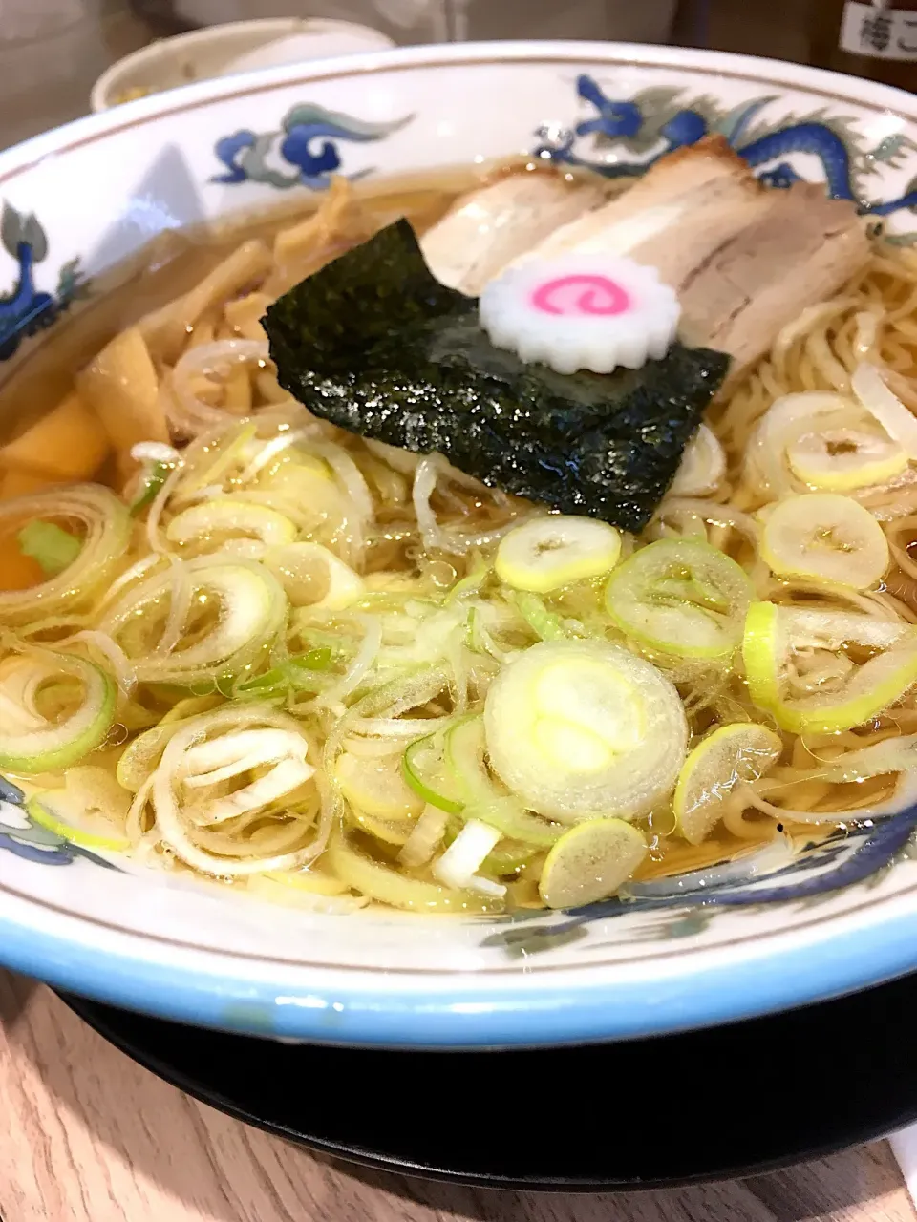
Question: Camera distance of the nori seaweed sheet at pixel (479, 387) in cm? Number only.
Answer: 25.1

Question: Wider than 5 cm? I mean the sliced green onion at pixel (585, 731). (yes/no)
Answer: no

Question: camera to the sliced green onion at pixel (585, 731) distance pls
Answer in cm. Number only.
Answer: 20.5

